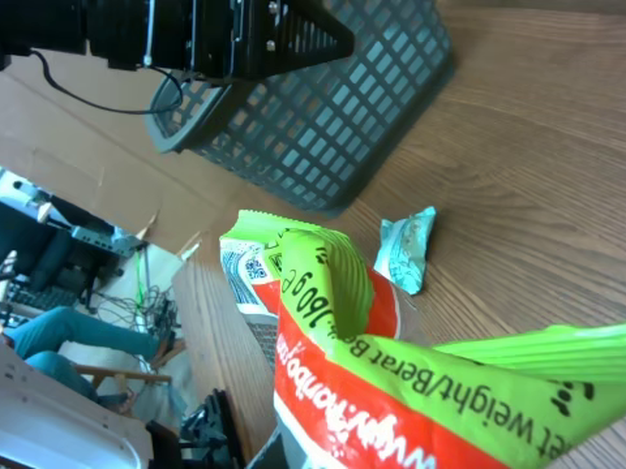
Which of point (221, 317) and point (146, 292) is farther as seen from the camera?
point (146, 292)

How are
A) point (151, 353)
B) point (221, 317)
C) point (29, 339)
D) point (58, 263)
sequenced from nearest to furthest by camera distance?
point (221, 317)
point (29, 339)
point (151, 353)
point (58, 263)

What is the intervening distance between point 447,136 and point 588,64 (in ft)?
0.62

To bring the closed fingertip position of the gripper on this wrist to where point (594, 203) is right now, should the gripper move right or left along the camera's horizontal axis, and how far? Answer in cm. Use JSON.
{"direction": "right", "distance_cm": 27.8}

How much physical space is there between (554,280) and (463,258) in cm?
10.6

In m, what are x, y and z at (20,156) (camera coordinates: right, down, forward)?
(-0.528, -0.141, 0.801)

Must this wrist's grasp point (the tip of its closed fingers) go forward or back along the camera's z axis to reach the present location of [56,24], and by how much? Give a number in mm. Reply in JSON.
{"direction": "forward", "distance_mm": 152}

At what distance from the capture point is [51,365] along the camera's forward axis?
1.74 metres

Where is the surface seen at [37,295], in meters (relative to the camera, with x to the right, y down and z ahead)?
(-2.254, 0.498, 3.628)

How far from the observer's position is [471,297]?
453 mm

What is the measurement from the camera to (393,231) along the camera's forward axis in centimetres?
51.7

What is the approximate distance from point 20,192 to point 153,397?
100.66 inches

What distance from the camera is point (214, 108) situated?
1.587 ft

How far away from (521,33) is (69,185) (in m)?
0.84

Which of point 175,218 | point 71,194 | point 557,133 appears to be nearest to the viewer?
point 557,133

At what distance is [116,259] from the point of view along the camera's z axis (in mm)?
4019

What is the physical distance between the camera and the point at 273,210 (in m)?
0.83

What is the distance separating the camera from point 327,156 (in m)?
0.60

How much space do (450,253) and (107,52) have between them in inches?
15.59

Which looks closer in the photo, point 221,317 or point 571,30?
point 571,30

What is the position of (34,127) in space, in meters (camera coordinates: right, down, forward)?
(-0.496, -0.193, 0.789)

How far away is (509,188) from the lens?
19.00 inches

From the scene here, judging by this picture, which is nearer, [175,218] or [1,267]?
[175,218]

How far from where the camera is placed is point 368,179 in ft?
2.17

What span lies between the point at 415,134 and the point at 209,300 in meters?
0.50

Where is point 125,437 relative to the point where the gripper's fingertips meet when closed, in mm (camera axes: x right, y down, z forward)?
(-195, 170, 345)

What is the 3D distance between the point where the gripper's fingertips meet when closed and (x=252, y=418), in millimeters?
565
